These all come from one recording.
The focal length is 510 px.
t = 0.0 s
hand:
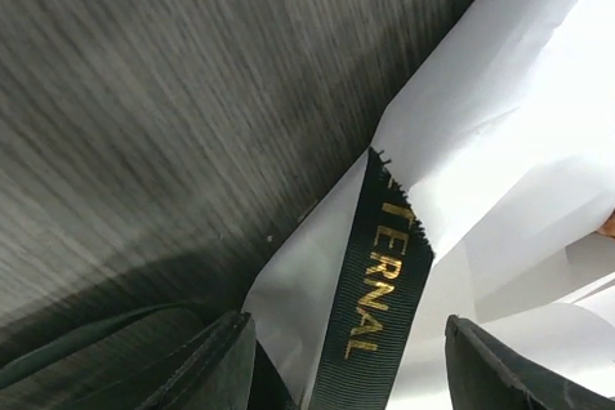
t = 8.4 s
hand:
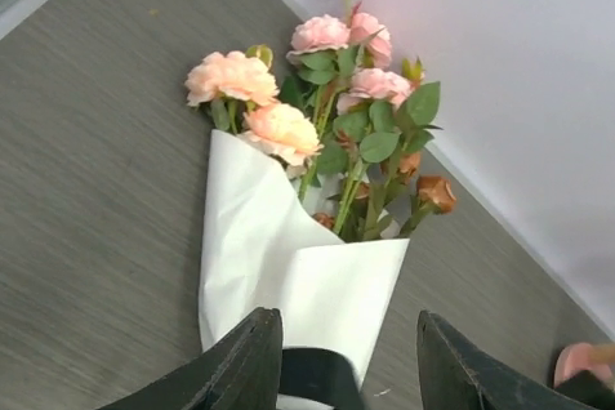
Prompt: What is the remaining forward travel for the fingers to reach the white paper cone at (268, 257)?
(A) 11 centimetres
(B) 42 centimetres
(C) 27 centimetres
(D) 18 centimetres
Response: (D) 18 centimetres

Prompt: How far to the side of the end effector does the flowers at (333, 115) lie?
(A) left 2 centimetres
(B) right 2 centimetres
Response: (A) left 2 centimetres

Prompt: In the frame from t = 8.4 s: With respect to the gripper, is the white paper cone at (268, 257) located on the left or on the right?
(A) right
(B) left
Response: (B) left

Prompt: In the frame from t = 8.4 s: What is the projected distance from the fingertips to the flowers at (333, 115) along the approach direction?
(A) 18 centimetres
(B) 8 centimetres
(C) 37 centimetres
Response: (C) 37 centimetres

